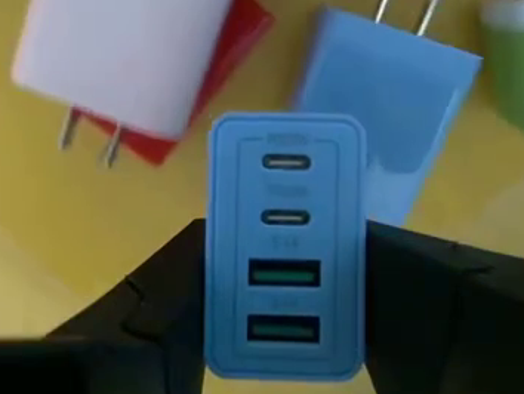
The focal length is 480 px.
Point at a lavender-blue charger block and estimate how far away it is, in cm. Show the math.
Position in the image: (381, 94)
Endpoints: (297, 92), (442, 144)
Size in pixels = √((442 - 297)² + (144 - 92)²) = 154 px
Real size ≈ 4.3 cm
Distance from the camera = focal length · real size / size in pixels = 480 · 4.3 / 154 = 13.4 cm
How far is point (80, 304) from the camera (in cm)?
18.8
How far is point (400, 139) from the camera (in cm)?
13.2
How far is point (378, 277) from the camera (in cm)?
8.1
